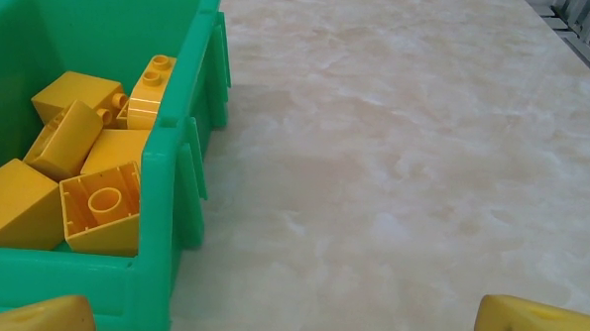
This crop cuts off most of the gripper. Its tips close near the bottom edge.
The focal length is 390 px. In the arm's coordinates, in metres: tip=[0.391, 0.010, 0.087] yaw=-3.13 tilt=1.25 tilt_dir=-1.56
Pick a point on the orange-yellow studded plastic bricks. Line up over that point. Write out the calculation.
Orange-yellow studded plastic bricks: at (11, 209)
Going straight down, the gripper lands: below the picture
Error right in the picture ~ -0.116 m
Error up in the picture ~ 0.064 m
Picture right, in the arm's axes = (cos(yaw), sin(yaw)) = (cos(-3.13), sin(-3.13)) = (-1.000, -0.012)
Picture up, in the arm's axes = (-sin(yaw), cos(yaw)) = (0.012, -1.000)
Move = error right * picture right + error up * picture up = -0.116 * (-1.000, -0.012) + 0.064 * (0.012, -1.000) = (0.117, -0.063) m
Goal = tip + move = (0.391, 0.010) + (0.117, -0.063) = (0.508, -0.053) m
Length of the move = sqrt(0.117**2 + (-0.063)**2) = 0.133 m
Already lined up (within 0.02 m)? 0.133 >= 0.02, so no
